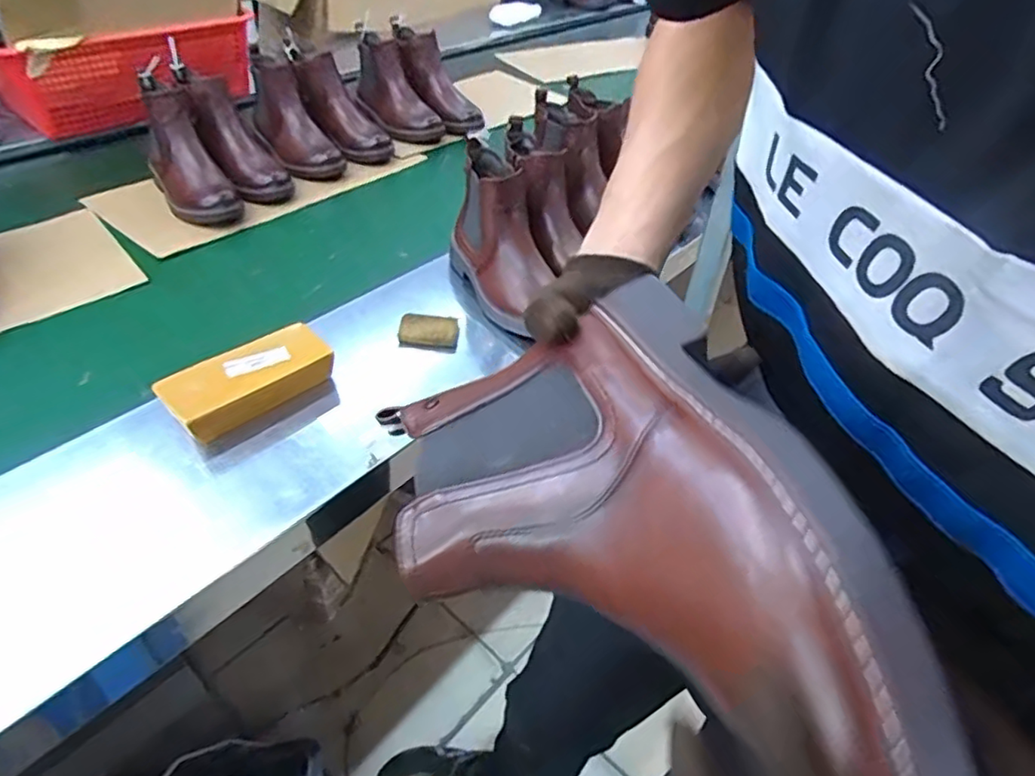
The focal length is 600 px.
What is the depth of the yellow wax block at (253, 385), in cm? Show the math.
Endpoints: (174, 418), (325, 342)
Real span: about 17.4 cm
Apparent span = sqrt((325 - 174)^2 + (418 - 342)^2) = 169 px
Depth = focal length * real span / apparent span = 600 * 17.4 / 169 = 61.8 cm
